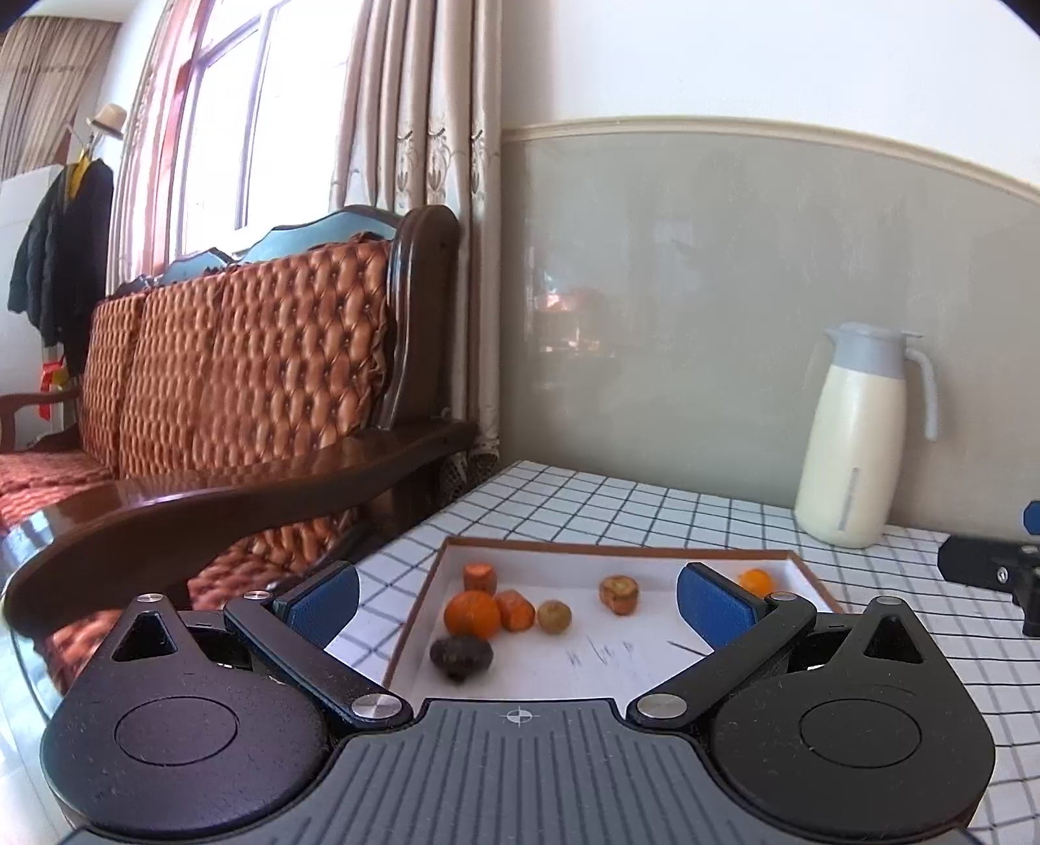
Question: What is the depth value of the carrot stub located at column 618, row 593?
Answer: I'd estimate 39.3 centimeters.

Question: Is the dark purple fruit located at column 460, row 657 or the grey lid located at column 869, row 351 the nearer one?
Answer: the dark purple fruit

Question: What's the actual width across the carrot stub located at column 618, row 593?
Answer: It's about 3.5 centimeters across.

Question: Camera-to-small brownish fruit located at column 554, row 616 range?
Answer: Maybe 36.7 centimeters.

